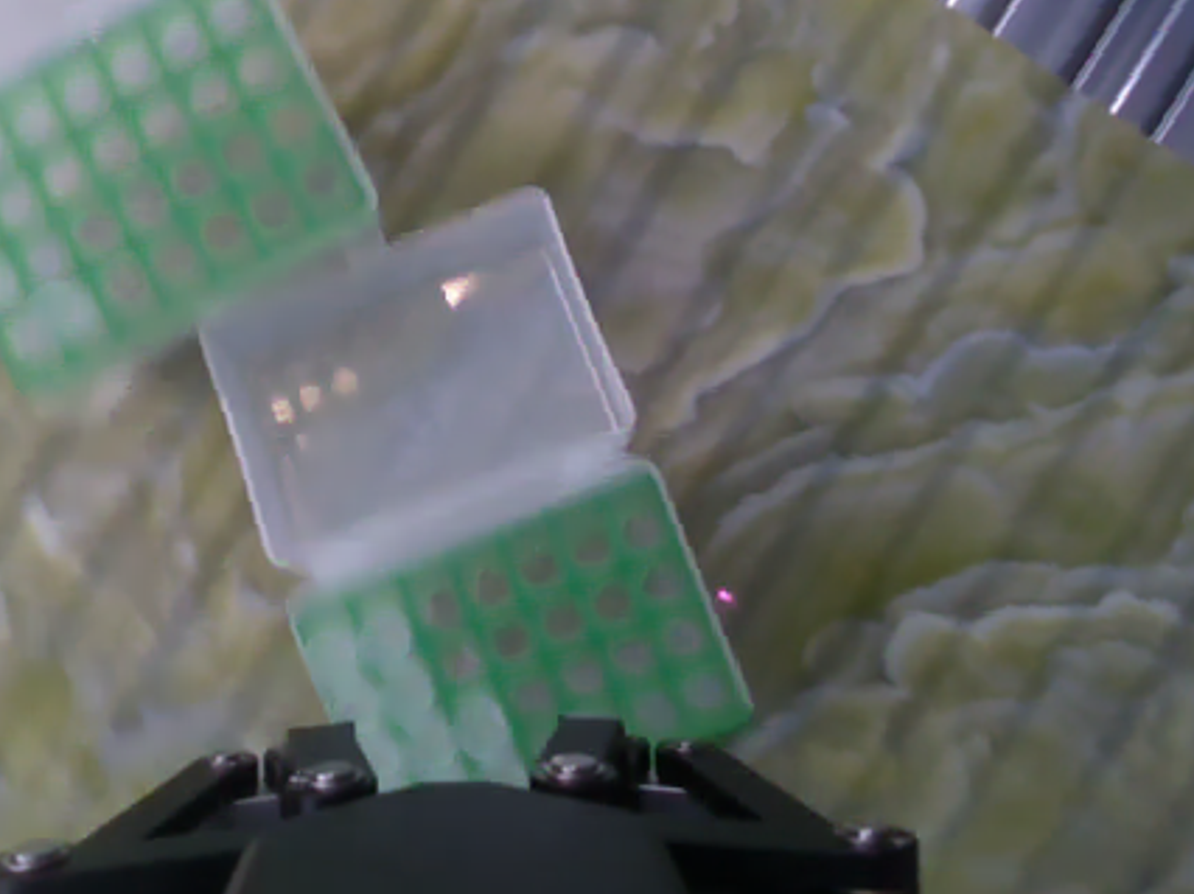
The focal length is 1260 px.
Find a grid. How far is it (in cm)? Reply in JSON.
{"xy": [147, 177], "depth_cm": 38.3}
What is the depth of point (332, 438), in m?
0.517
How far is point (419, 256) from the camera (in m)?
0.438
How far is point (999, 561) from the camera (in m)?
0.526
